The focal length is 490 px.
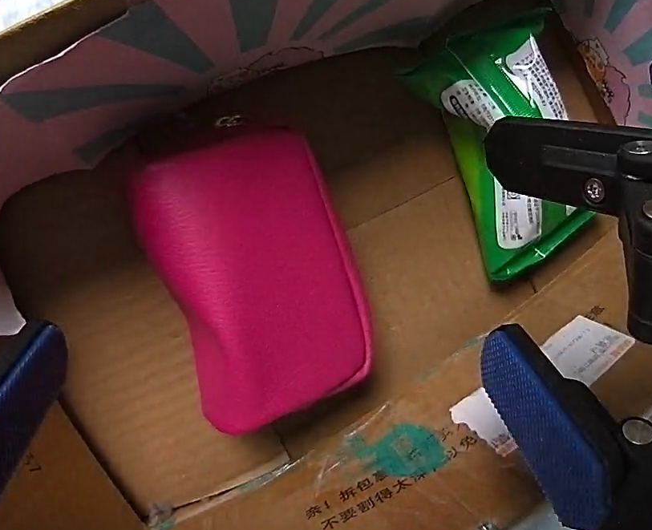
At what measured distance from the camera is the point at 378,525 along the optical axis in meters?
0.137

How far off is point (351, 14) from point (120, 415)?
0.180 m

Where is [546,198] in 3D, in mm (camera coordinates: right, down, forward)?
(49, -13, 100)

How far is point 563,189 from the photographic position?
95 mm

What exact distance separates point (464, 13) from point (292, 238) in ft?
0.451

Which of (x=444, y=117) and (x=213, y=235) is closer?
(x=213, y=235)

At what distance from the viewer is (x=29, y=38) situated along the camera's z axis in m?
0.092

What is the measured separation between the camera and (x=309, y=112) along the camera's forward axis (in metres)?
0.194

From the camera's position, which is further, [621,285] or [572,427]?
[621,285]

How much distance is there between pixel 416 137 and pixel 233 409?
134 millimetres

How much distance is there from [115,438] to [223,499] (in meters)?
0.051

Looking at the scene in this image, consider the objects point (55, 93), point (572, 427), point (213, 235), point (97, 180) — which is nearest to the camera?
point (572, 427)

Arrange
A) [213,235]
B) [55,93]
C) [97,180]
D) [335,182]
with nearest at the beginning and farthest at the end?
[55,93], [213,235], [97,180], [335,182]

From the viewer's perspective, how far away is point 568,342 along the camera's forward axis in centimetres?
17.0

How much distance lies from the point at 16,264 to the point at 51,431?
0.069m

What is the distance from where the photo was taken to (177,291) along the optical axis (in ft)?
0.499

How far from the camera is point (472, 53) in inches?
7.00

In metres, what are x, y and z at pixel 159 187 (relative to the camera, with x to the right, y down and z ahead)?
(-0.052, -0.024, 0.146)

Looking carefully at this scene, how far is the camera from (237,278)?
154 millimetres

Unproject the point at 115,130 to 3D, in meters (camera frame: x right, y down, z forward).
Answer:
(-0.075, -0.047, 0.159)

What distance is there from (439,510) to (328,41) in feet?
0.545

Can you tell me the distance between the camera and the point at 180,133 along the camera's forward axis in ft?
0.542

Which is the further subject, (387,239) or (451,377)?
(387,239)
